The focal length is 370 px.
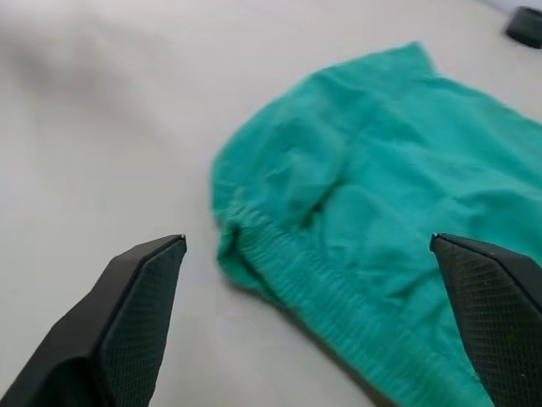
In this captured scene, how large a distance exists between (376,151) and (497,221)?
0.08 metres

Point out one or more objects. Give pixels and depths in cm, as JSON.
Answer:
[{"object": "waistband gathers", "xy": [351, 305], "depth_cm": 14.9}]

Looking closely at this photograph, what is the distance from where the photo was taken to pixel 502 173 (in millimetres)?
242

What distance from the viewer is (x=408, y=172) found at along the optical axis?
223mm

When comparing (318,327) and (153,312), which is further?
(318,327)

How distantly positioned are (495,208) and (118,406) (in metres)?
0.19

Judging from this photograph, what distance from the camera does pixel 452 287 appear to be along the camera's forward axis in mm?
91

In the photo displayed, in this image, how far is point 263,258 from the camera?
161mm

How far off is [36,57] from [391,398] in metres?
0.31

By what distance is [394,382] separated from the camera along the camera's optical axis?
13.4cm

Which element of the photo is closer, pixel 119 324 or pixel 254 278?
pixel 119 324

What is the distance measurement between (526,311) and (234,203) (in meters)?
0.13

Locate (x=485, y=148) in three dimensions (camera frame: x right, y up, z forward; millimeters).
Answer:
(154, 39, 264)

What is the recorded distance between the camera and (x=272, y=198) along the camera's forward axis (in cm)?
17.8

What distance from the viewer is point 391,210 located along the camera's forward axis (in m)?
0.19

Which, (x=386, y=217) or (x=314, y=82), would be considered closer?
(x=386, y=217)

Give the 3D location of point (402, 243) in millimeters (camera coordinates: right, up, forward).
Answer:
(60, -18, 167)

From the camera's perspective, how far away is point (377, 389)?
0.14m
